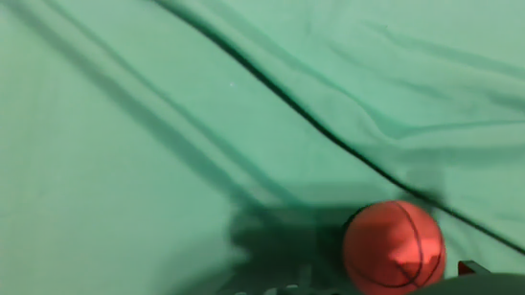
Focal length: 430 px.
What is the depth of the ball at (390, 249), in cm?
24.3
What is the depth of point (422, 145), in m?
0.272
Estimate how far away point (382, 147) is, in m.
0.266
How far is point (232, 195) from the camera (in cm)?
26.8
